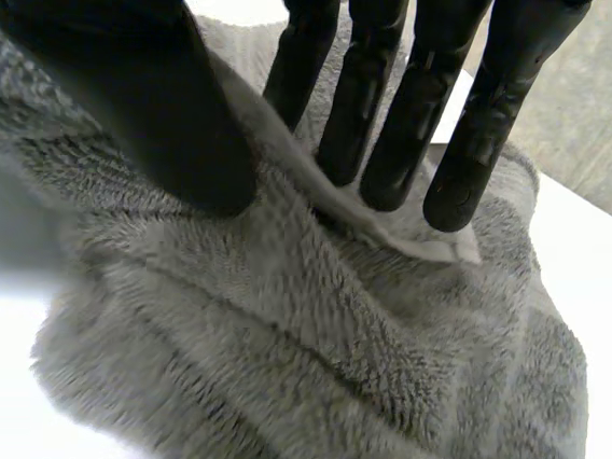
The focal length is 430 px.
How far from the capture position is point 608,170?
0.552 m

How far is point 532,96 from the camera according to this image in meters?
0.611

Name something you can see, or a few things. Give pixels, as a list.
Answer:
- label (427,248)

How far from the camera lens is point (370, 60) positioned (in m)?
0.134

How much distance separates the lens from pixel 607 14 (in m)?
0.534

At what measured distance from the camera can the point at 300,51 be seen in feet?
0.466

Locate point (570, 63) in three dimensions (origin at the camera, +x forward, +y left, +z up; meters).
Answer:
(0.570, -0.367, 0.231)

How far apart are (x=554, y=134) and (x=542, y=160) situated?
0.129 ft

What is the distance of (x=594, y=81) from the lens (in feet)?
1.812

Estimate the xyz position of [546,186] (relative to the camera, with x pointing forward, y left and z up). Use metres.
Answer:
(0.552, -0.320, 0.057)

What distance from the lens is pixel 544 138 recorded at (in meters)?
0.607

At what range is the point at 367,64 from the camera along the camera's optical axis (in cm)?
13.5
